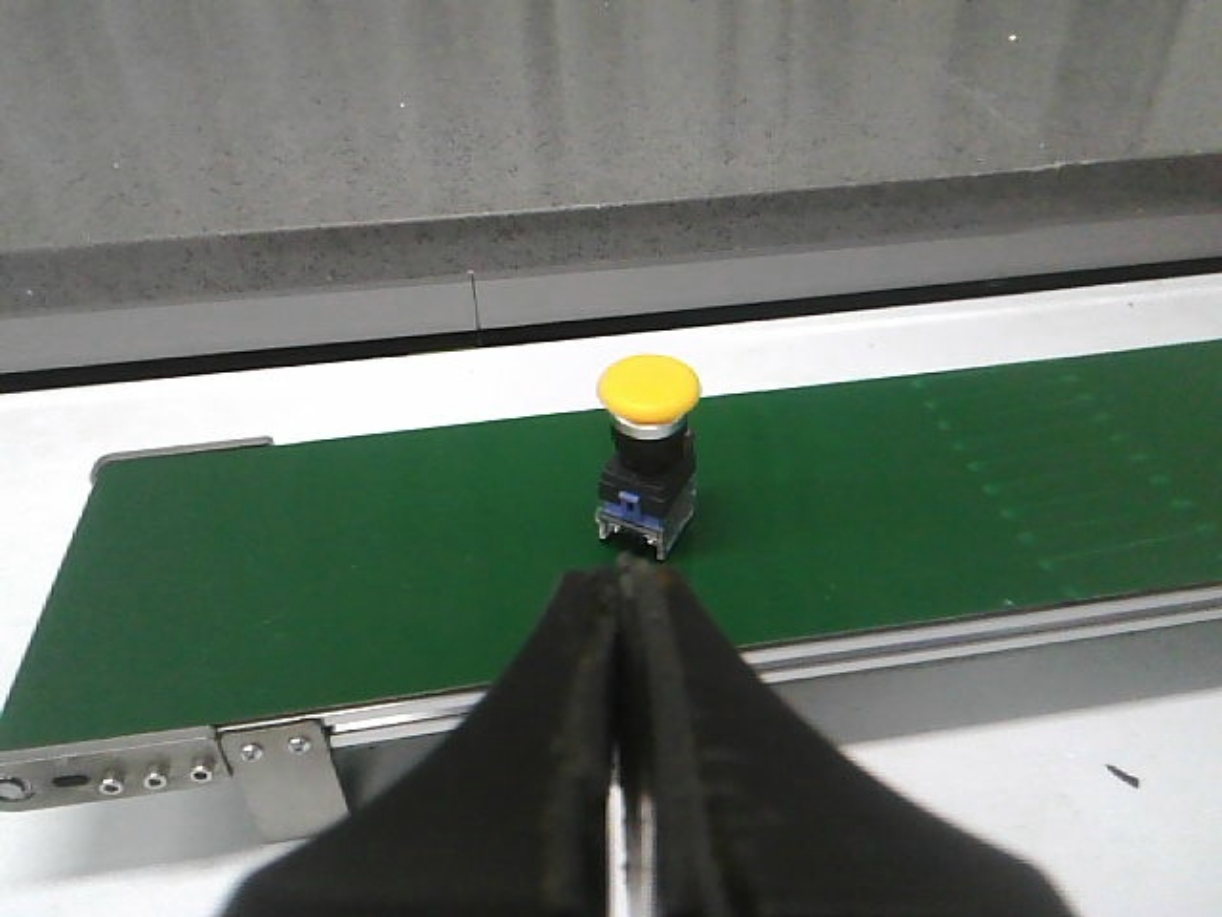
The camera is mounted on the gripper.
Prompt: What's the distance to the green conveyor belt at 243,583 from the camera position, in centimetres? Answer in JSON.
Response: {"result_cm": 36.7}

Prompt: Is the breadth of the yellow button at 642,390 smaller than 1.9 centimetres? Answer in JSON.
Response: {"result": false}

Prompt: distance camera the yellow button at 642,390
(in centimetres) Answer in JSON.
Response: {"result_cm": 33.4}

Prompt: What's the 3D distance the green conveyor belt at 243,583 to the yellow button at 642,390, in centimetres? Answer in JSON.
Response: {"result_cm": 17.5}

